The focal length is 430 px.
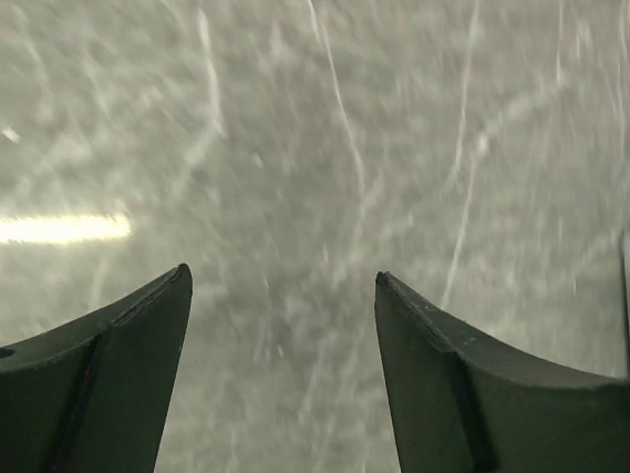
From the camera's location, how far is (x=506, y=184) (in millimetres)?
446

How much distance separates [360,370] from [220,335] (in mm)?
126

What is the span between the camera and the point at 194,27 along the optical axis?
1.124 ft

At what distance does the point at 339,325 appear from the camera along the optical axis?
0.374m

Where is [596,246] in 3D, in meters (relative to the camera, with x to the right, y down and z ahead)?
(0.311, 0.011, 0.486)

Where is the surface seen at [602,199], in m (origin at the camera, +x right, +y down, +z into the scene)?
(0.323, -0.041, 0.493)

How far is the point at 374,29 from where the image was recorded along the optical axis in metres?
0.401

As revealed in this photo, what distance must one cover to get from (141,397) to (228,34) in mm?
324

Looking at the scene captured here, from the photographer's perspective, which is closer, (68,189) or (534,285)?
(68,189)

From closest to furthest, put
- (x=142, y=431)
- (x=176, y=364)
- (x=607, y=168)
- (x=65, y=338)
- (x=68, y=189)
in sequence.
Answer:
(x=65, y=338), (x=142, y=431), (x=176, y=364), (x=68, y=189), (x=607, y=168)

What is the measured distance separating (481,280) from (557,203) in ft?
0.432

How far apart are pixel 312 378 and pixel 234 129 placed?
216 mm

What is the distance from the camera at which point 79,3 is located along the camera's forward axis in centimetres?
31.3

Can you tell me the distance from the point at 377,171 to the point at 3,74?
299 millimetres

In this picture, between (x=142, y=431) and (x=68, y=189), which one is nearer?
(x=142, y=431)

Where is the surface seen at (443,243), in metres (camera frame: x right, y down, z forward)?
(0.122, 0.006, 0.416)

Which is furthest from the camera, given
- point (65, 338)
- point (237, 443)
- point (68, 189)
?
point (237, 443)

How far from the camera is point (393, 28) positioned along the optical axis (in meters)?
0.408

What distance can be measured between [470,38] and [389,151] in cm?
15.7

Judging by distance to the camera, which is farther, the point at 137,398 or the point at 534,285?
the point at 534,285

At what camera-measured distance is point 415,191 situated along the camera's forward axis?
16.06 inches

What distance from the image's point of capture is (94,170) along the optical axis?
1.025ft

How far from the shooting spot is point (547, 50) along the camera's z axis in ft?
1.564
